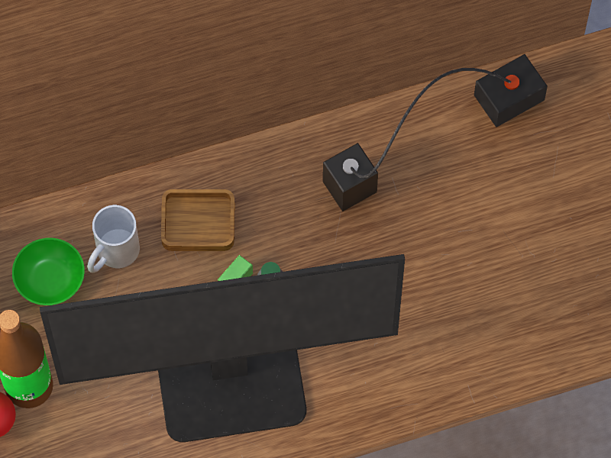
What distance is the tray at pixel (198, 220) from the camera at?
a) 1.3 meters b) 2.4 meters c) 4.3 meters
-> c)
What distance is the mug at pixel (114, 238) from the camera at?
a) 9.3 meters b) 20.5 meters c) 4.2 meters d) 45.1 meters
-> c)
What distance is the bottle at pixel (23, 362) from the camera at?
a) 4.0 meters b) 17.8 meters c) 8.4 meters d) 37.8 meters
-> a)
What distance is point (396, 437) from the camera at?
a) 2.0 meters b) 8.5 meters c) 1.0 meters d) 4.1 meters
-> d)
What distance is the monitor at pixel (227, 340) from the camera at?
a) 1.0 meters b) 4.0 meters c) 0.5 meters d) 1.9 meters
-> b)
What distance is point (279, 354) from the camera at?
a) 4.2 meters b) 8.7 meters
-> a)
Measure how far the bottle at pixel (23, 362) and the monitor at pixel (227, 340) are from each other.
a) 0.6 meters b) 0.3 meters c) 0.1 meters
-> b)
